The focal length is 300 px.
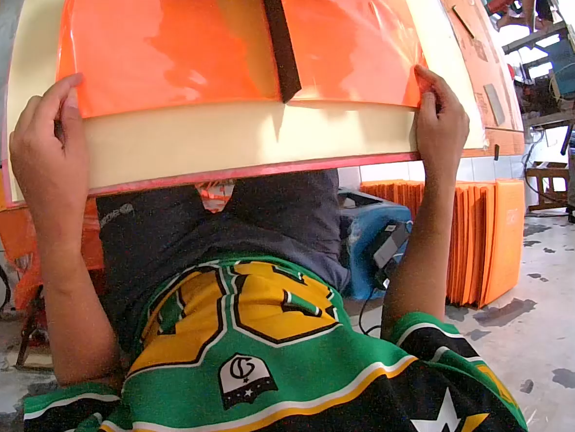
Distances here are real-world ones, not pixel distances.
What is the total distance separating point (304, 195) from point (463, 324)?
0.630 meters

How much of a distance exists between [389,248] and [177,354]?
593 millimetres

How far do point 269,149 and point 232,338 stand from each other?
0.197 meters

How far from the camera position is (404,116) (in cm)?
37.5

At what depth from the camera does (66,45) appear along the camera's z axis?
0.210 metres

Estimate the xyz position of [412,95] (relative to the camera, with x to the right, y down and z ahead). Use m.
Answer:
(0.185, -0.165, 0.376)

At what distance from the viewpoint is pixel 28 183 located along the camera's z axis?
19.1 centimetres

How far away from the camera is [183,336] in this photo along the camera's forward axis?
0.292m

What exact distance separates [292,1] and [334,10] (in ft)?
0.196

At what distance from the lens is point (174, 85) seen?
0.269m

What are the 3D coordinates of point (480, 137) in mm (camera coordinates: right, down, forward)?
(356, -132, 444)

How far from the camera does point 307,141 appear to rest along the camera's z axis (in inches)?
12.65

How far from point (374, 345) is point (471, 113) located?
0.419 m

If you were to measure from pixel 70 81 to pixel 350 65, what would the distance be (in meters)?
0.321

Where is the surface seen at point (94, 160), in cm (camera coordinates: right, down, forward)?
(-19.3, -5.6, 25.4)

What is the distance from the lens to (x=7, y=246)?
0.778 meters

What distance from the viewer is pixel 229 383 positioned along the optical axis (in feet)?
0.760

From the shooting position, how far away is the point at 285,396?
0.700 ft
